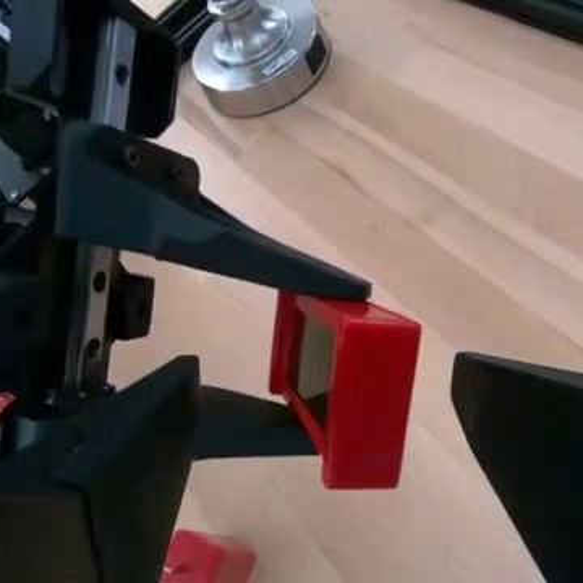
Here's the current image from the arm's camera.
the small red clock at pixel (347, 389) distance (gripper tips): 0.4 centimeters
